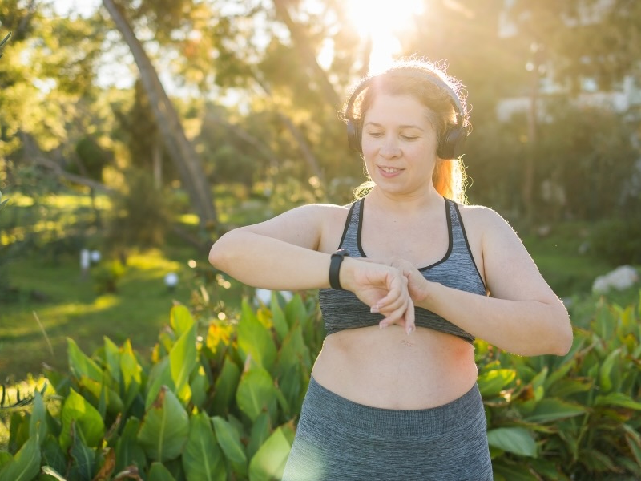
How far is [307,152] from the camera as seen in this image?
15.6 meters

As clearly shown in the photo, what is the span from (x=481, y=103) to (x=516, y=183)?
3758 mm

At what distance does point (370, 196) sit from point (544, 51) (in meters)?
20.0

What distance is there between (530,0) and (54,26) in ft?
36.8

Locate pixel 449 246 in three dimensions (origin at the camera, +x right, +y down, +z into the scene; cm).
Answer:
(36, 2, 202)

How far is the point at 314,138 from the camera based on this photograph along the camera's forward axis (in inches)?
978

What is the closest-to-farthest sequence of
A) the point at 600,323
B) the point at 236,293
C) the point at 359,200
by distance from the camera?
the point at 359,200
the point at 600,323
the point at 236,293

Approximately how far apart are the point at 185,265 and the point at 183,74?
536cm

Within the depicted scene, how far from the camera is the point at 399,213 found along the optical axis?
2.11 meters

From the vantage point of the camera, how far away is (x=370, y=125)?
2.00 meters

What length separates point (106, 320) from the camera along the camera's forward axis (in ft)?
44.5

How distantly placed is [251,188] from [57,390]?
44.7m

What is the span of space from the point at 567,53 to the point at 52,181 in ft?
38.6

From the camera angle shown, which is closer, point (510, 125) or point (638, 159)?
point (638, 159)

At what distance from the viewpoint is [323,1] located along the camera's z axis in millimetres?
14212

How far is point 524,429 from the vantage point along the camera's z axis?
3.28 metres

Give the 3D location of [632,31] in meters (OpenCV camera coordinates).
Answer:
(6.35, -4.25, 14.68)

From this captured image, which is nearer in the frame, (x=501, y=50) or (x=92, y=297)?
(x=92, y=297)

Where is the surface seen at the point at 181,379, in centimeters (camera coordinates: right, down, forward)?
(-58, 58, 304)

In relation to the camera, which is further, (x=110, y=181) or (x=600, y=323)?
(x=110, y=181)

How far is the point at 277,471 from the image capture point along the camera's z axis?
2.58 meters

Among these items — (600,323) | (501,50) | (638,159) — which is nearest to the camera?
(600,323)

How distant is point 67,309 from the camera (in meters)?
14.9
